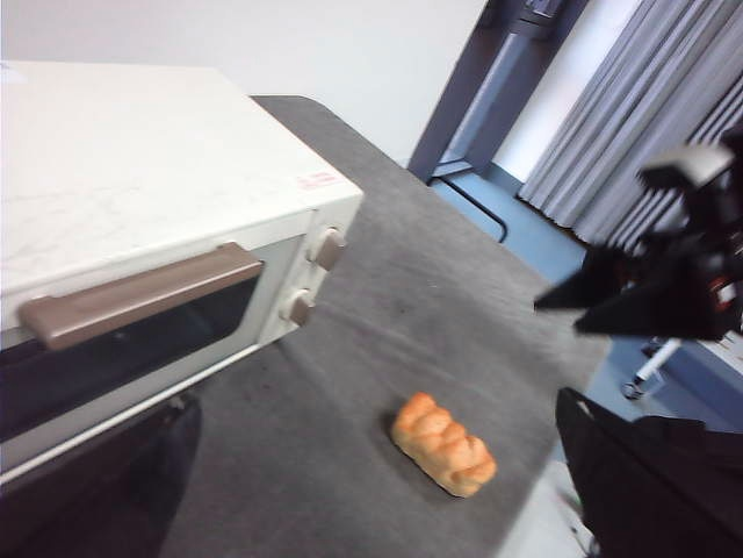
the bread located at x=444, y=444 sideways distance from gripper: 2.4 inches right
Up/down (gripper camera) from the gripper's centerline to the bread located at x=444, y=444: Down
